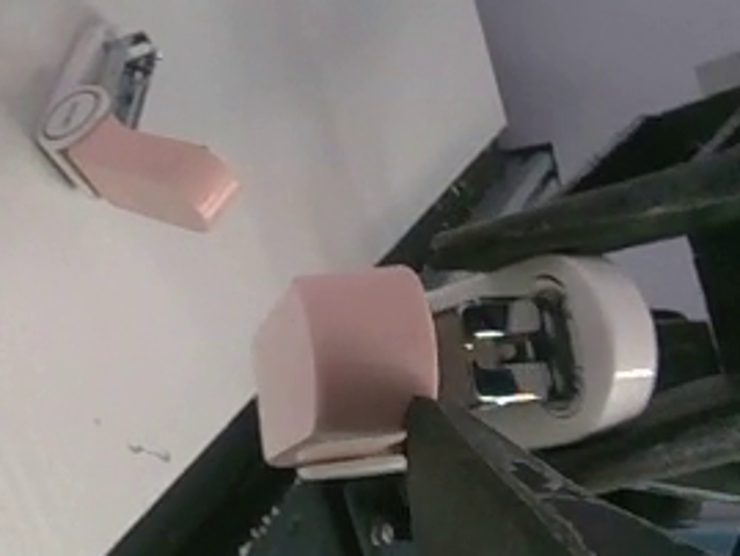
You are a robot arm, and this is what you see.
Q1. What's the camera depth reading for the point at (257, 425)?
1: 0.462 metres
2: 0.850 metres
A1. 1: 0.462 metres

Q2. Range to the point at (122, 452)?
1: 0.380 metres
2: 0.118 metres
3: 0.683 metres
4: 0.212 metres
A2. 1: 0.380 metres

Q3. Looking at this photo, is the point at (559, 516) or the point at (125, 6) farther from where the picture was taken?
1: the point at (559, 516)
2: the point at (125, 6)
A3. 2: the point at (125, 6)

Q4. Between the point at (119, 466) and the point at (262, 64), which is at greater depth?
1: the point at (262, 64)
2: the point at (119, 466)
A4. 1: the point at (262, 64)

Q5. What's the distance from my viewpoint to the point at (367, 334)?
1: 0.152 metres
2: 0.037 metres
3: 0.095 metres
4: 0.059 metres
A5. 1: 0.152 metres

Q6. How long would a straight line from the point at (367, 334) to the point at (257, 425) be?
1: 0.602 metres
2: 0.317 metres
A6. 2: 0.317 metres

